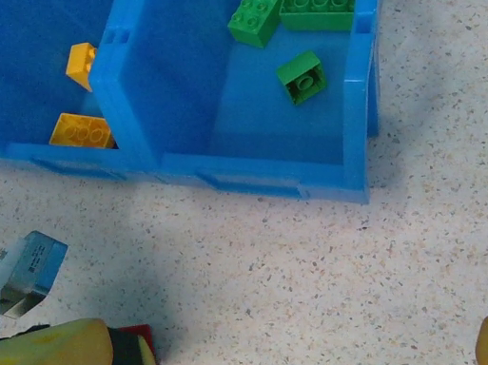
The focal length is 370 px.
Which of the yellow lego at [83, 52] and the green lego at [254, 21] is the closer one to the gripper's fingertips?
green lego

Looking at the photo, should the gripper move up or down to decrease its distance from the green brick at [314, 5]?
up

The green brick at [314, 5] doesn't move. Which way, right or left, does the yellow lego at [83, 52] need to travel in the image to reach it?
right

